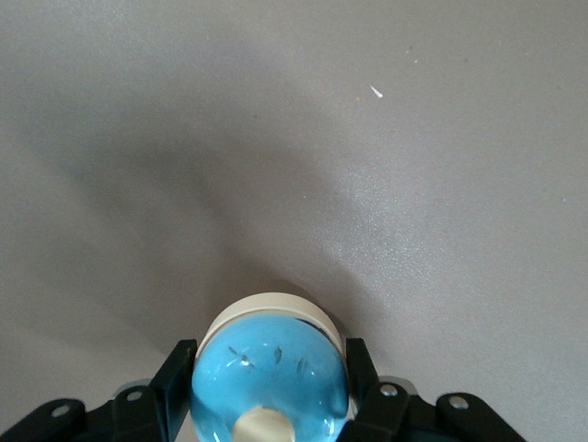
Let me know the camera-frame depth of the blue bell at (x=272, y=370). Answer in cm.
approximately 11.6 centimetres

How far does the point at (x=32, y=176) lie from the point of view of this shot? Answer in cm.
approximately 15.0 centimetres

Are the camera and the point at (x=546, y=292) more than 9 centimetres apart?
yes

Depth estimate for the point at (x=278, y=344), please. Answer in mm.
approximately 121 millimetres

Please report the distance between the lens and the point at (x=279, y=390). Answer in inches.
approximately 4.5 inches

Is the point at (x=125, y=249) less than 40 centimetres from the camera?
yes

